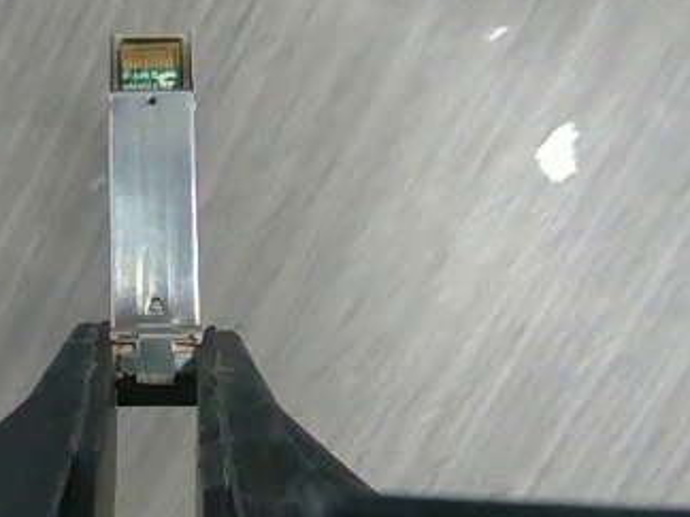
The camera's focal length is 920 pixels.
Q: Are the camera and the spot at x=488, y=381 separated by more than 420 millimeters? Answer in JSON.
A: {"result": false}
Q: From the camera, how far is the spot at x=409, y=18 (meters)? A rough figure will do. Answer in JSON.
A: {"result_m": 0.19}
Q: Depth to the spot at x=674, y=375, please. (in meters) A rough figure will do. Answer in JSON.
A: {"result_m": 0.20}
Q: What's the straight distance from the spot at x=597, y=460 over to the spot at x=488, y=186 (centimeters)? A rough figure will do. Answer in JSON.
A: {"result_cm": 6}
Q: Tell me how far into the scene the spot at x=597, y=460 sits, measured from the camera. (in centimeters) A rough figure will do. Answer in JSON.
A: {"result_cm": 20}
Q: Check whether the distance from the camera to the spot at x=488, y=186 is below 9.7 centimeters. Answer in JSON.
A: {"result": false}
